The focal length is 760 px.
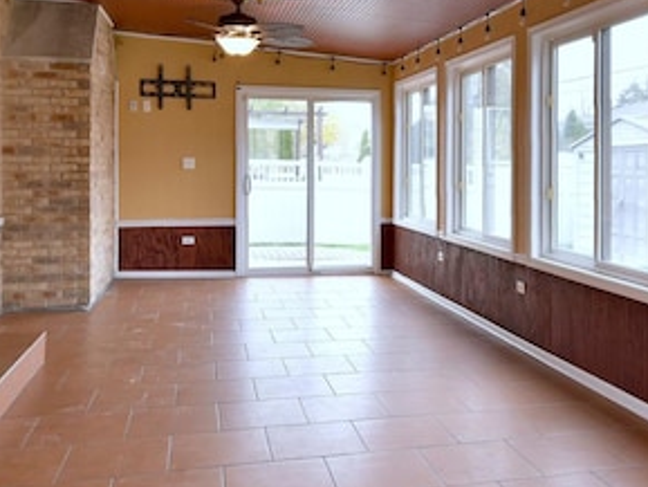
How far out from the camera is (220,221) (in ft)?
28.6

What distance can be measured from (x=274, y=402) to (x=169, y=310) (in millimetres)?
2799

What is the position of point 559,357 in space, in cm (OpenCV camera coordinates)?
(152, 73, 482)

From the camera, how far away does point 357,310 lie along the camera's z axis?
22.3 ft

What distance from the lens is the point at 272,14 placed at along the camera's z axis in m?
6.67

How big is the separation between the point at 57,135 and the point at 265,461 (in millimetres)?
4106

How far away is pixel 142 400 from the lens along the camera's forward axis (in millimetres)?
4342

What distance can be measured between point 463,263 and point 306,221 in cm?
270

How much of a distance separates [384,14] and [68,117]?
279 centimetres

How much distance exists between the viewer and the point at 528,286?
5.32 metres

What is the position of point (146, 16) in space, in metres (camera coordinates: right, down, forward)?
(-1.67, -2.16, 7.25)

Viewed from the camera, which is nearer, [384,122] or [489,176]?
[489,176]

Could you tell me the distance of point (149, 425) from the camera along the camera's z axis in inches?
156

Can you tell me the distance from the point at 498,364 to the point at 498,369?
114mm

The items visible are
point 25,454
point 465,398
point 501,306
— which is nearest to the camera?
point 25,454

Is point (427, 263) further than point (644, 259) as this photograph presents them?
Yes

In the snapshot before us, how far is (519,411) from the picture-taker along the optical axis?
13.3 feet

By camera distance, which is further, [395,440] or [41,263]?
[41,263]

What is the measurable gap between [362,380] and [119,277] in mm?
4609

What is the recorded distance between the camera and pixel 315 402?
4.24 meters

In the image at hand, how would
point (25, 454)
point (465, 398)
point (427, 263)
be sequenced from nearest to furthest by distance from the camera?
1. point (25, 454)
2. point (465, 398)
3. point (427, 263)

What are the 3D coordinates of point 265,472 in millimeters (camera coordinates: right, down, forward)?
(-227, 945, 3354)

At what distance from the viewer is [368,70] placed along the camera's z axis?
8829 mm
